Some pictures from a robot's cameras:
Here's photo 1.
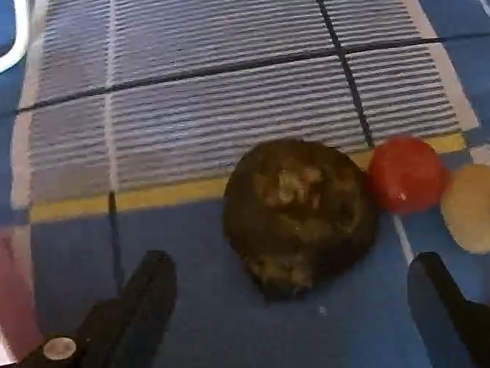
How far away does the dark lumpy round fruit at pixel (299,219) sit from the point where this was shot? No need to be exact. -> It's about 12 centimeters away.
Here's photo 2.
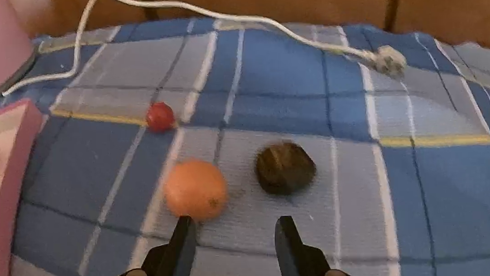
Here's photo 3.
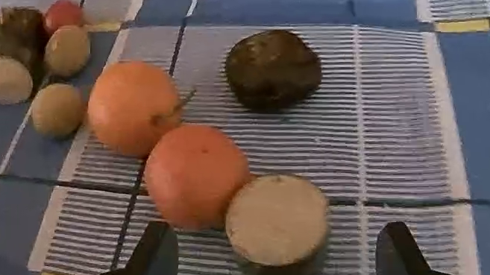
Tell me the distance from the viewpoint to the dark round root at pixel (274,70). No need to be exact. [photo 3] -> 20 centimeters or so.
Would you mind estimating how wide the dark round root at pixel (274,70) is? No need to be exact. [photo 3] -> Best guess: 4 centimeters.
